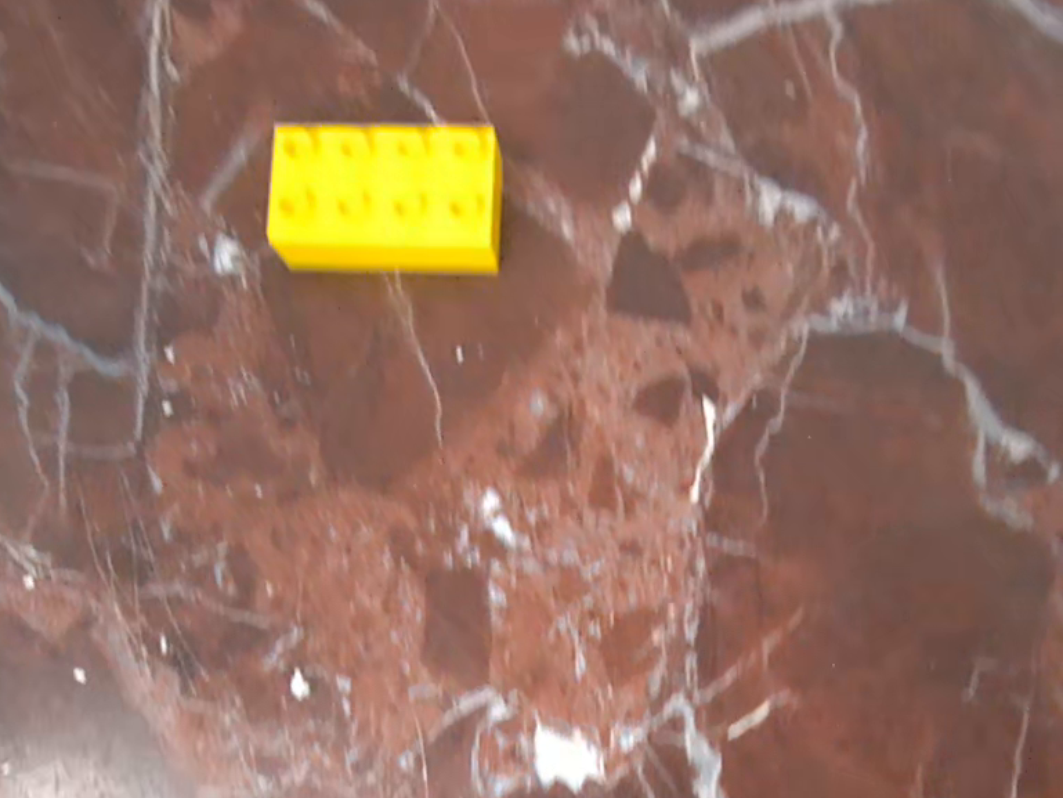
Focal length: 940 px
Prompt: How far is the yellow brick at (387, 199) from me, looking through this camera? Measure in centimeters. A rough figure will do. Just the number.
Response: 26

Prompt: What is the real-world size of the yellow brick at (387, 199) at its longest? Measure in centimeters. A rough figure will do. Just the number.
Response: 7

